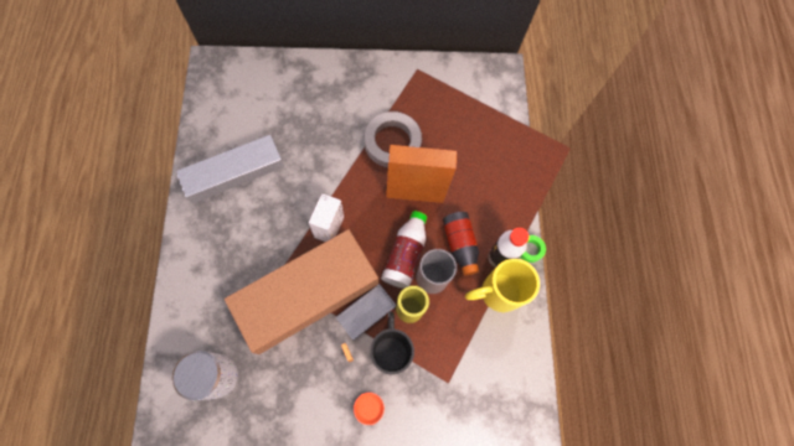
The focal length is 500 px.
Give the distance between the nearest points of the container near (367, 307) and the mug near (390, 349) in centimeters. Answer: approximately 1.4 centimetres
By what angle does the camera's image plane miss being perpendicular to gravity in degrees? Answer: approximately 18 deg
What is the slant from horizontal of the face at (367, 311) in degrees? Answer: approximately 0 deg
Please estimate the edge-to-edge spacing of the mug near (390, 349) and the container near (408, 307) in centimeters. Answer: approximately 0.9 centimetres
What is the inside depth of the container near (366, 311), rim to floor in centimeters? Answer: approximately 1.6 centimetres
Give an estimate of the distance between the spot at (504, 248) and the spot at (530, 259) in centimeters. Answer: approximately 10.9 centimetres
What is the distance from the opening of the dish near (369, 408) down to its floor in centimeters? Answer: approximately 1.1 centimetres
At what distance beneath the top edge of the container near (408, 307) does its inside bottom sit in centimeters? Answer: approximately 8.9 centimetres
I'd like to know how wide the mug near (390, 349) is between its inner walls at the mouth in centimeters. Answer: approximately 6.4 centimetres
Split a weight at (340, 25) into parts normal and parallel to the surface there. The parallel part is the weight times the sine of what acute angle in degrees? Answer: approximately 90 deg
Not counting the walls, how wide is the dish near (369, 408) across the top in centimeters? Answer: approximately 5.0 centimetres
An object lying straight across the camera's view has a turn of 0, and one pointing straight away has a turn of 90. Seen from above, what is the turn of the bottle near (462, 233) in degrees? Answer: approximately 77 deg
